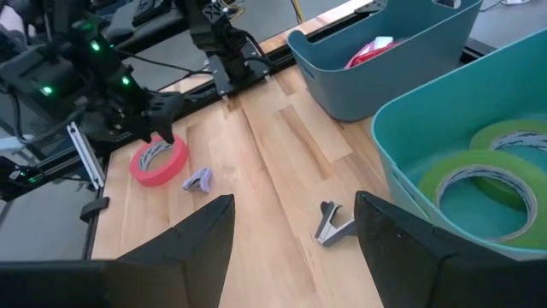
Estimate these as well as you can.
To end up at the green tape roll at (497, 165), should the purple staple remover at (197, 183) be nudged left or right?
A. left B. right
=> B
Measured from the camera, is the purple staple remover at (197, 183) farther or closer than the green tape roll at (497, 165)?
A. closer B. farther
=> B
